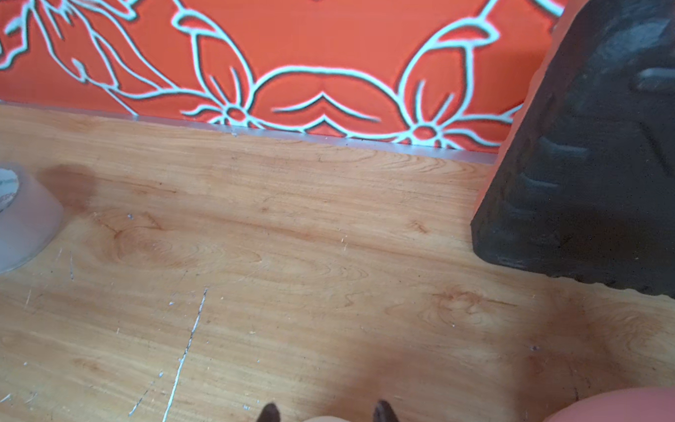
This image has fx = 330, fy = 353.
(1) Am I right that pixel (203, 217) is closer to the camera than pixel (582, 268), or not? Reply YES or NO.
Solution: NO.
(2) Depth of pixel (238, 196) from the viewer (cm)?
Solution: 34.0
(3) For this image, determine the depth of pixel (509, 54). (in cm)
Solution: 30.9
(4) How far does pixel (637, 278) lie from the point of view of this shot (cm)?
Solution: 23.5
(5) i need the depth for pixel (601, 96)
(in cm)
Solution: 13.5
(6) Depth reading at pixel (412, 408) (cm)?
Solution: 21.5
